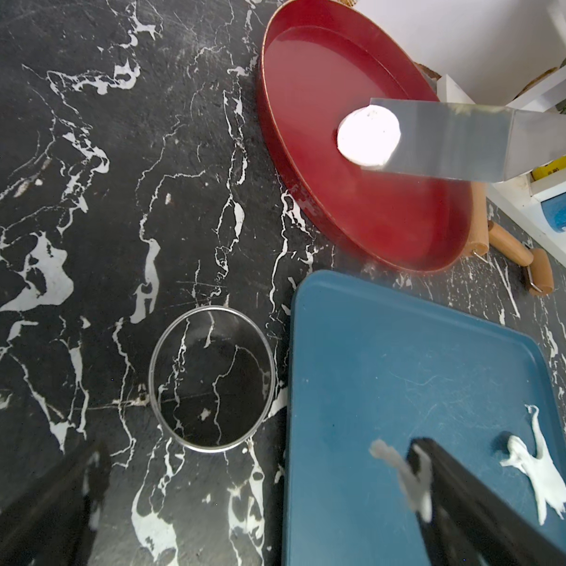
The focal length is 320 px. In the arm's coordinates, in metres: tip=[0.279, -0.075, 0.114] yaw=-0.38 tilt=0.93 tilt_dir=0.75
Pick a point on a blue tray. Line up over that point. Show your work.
Blue tray: pixel (406, 367)
Where the gripper would land: (169, 428)
Error right in the picture ≈ 0.202 m
Error up in the picture ≈ 0.039 m
Picture right, in the arm's axes = (cos(yaw), sin(yaw)) = (cos(-0.38), sin(-0.38)) = (0.929, -0.371)
Picture up, in the arm's axes = (-sin(yaw), cos(yaw)) = (0.371, 0.929)
Move = error right × picture right + error up × picture up = 0.202 × (0.929, -0.371) + 0.039 × (0.371, 0.929) = (0.202, -0.039) m
Target = tip + move = (0.279, -0.075) + (0.202, -0.039) = (0.481, -0.114) m
Distance to move = √(0.202² + (-0.039)²) = 0.206 m
Lined up before the move (within 0.02 m)? 0.206 ≥ 0.02, so no
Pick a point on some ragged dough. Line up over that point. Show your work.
Ragged dough: pixel (537, 471)
Where the gripper would land: (169, 428)
Error right in the picture ≈ 0.381 m
Error up in the picture ≈ -0.053 m
Picture right, in the arm's axes = (cos(yaw), sin(yaw)) = (cos(-0.38), sin(-0.38)) = (0.929, -0.371)
Picture up, in the arm's axes = (-sin(yaw), cos(yaw)) = (0.371, 0.929)
Move = error right × picture right + error up × picture up = 0.381 × (0.929, -0.371) + (-0.053) × (0.371, 0.929) = (0.334, -0.191) m
Target = tip + move = (0.279, -0.075) + (0.334, -0.191) = (0.613, -0.266) m
Distance to move = √(0.334² + (-0.191)²) = 0.385 m
Lined up before the move (within 0.02 m)? 0.385 ≥ 0.02, so no
